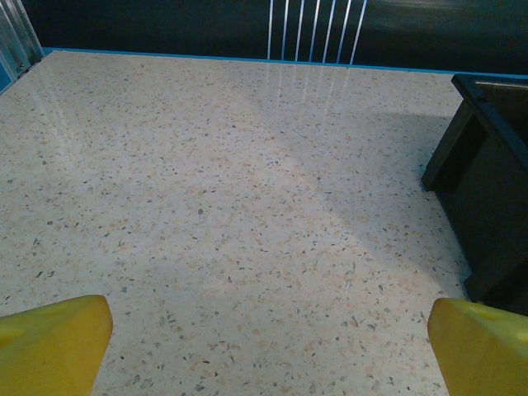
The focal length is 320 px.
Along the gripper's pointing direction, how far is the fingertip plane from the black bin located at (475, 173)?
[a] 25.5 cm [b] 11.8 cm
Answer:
[b]
